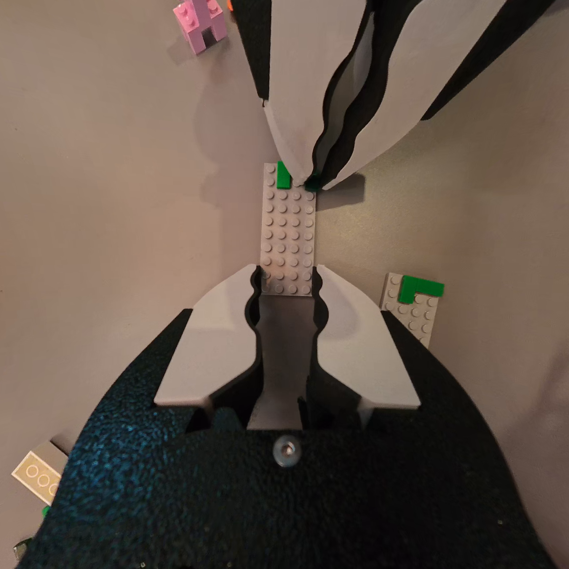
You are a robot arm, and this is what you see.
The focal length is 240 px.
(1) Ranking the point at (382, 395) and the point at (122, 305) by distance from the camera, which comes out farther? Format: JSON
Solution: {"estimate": "point at (122, 305)"}
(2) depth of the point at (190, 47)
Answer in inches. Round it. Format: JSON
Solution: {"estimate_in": 6}
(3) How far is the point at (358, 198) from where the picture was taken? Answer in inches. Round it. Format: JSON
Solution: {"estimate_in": 6}
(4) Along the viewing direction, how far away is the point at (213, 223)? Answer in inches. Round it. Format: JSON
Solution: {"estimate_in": 6}
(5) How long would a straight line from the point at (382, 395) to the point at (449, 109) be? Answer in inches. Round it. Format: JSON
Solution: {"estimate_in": 7}
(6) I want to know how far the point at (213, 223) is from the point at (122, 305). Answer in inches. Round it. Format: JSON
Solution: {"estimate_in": 3}
